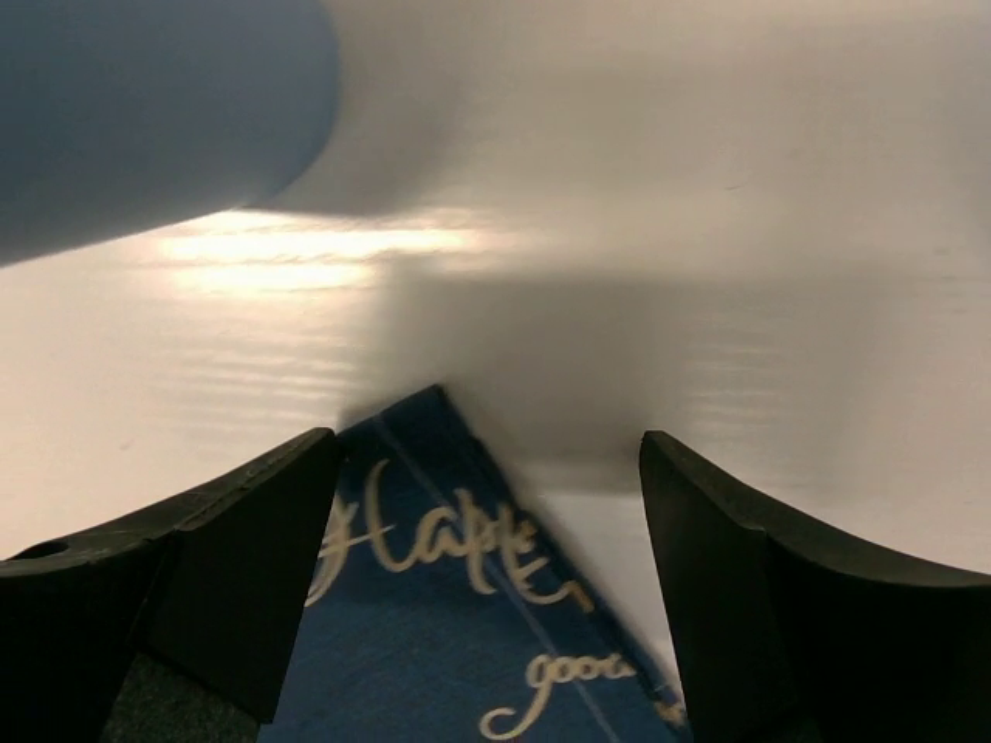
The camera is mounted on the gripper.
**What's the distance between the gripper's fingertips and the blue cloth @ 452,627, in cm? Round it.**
5 centimetres

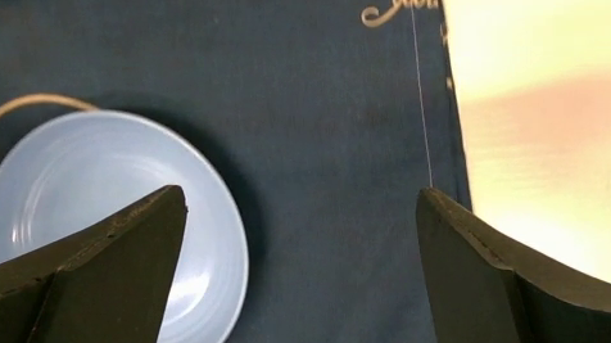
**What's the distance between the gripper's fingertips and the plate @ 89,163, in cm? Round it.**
27 centimetres

